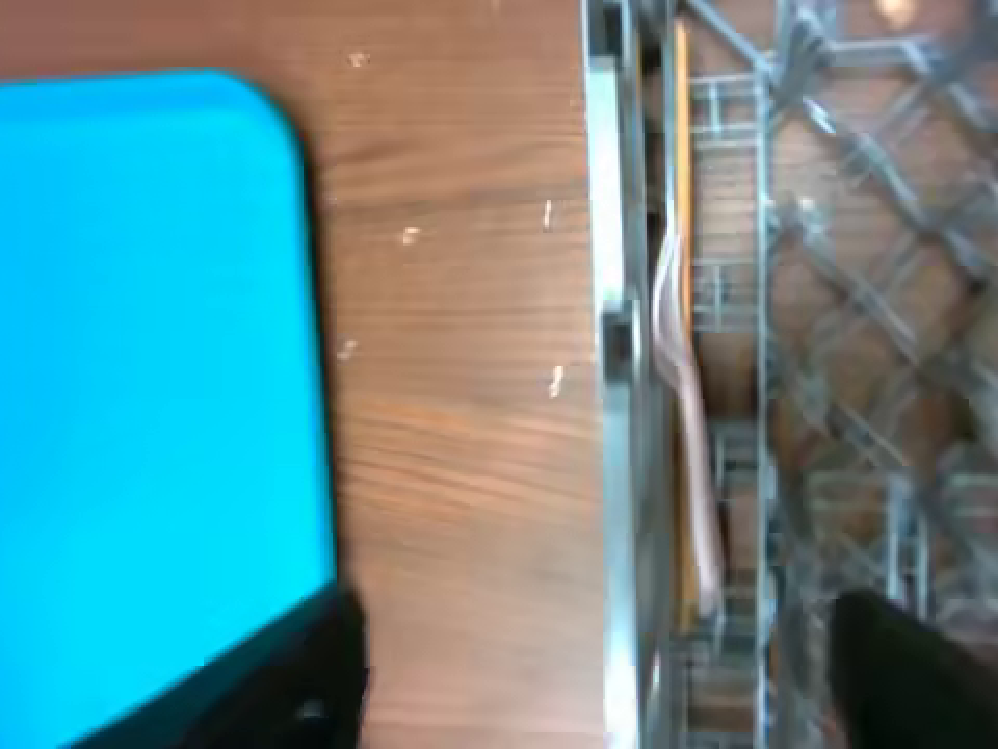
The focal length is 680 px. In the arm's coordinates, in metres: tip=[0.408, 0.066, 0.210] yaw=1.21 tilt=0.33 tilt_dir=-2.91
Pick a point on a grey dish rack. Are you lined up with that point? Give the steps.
Grey dish rack: at (938, 138)
Spot straight below the gripper: (684, 396)
Offset right in the picture ≈ 0.095 m
Offset up in the picture ≈ 0.100 m
Picture right, in the arm's axes = (cos(yaw), sin(yaw)) = (cos(1.21), sin(1.21)) = (0.353, 0.936)
Picture up, in the arm's axes = (-sin(yaw), cos(yaw)) = (-0.936, 0.353)
Move = offset right × picture right + offset up × picture up = 0.095 × (0.353, 0.936) + 0.100 × (-0.936, 0.353) = (-0.060, 0.124) m
Target = tip + move = (0.408, 0.066) + (-0.060, 0.124) = (0.348, 0.190) m
Distance to move = √((-0.060)² + 0.124²) = 0.138 m
Lined up (within 0.02 m)? 0.138 ≥ 0.02, so no
